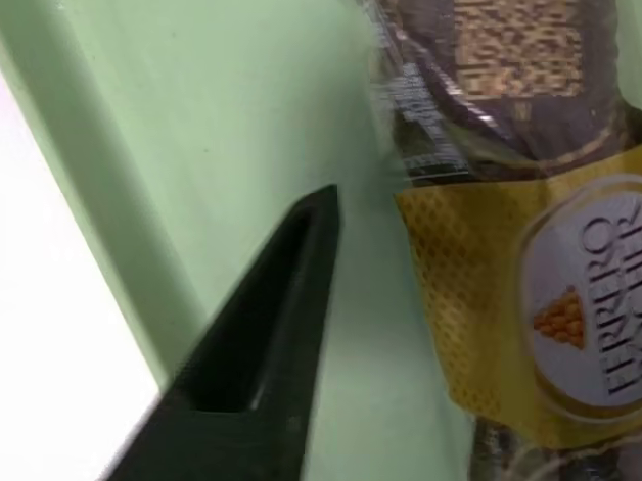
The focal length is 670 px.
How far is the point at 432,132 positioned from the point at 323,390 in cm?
6.8

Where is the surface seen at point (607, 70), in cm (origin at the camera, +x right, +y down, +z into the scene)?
(4.1, -2.4, 9.0)

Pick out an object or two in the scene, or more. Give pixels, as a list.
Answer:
- clear-wrapped chocolate pack [538, 275]

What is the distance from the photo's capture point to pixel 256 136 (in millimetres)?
131

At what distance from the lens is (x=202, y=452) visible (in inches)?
3.09

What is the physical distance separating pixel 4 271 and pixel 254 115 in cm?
6.3

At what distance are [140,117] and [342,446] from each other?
3.10 inches

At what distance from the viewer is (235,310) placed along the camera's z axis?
98 millimetres

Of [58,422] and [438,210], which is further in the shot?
[58,422]

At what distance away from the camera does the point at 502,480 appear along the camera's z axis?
0.11 metres

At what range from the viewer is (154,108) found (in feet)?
0.44

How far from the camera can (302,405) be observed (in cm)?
9.6

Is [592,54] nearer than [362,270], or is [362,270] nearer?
[592,54]

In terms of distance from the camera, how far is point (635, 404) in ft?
0.31

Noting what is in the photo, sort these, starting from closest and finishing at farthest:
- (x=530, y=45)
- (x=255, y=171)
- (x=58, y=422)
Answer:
(x=530, y=45)
(x=255, y=171)
(x=58, y=422)

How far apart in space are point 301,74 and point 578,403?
7.6cm

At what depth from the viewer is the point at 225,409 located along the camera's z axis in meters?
0.09

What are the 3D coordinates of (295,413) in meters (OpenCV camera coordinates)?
(-0.003, 0.023, 0.092)
